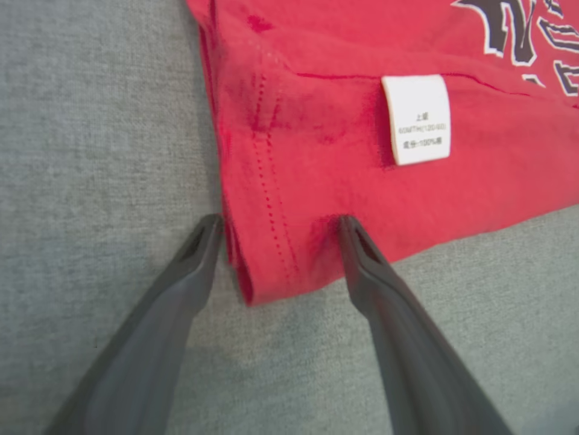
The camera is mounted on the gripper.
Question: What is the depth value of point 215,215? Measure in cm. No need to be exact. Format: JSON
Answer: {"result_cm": 9}

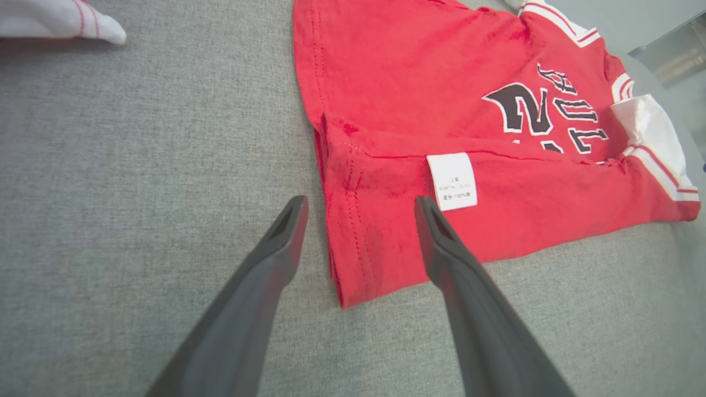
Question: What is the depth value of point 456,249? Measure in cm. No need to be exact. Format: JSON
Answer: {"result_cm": 8}

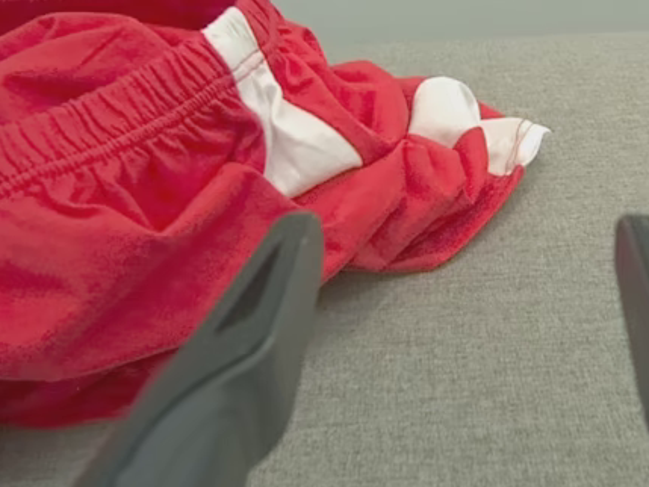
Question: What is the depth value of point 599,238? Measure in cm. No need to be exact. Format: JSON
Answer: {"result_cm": 25}

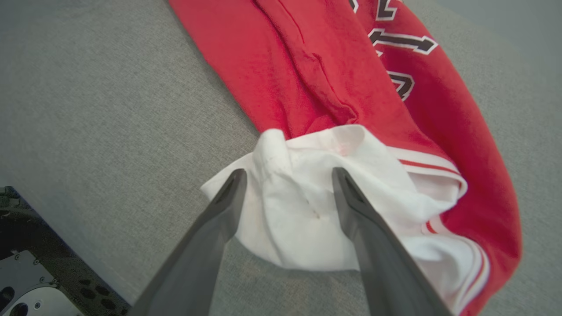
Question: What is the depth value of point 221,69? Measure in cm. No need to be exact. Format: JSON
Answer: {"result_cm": 16}

